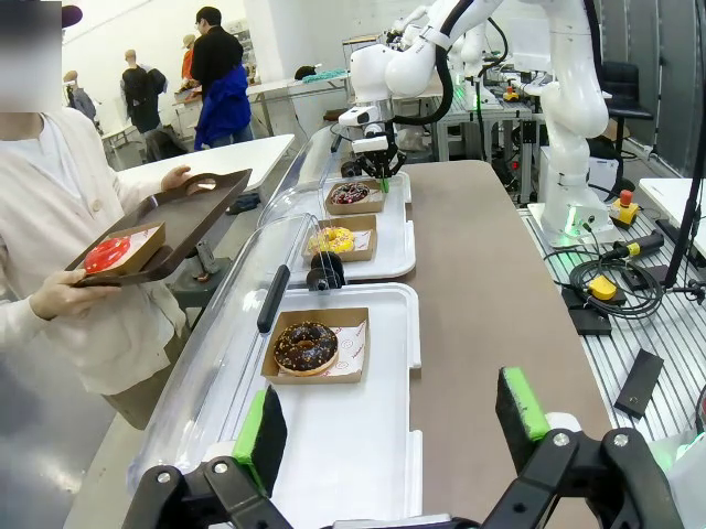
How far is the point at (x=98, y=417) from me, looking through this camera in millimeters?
1568

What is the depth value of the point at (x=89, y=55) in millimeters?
3556

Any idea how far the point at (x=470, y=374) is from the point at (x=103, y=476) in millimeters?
1583

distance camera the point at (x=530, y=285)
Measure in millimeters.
633

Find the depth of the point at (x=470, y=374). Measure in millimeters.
511

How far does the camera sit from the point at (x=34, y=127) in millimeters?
472

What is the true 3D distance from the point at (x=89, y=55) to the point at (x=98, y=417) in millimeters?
4303

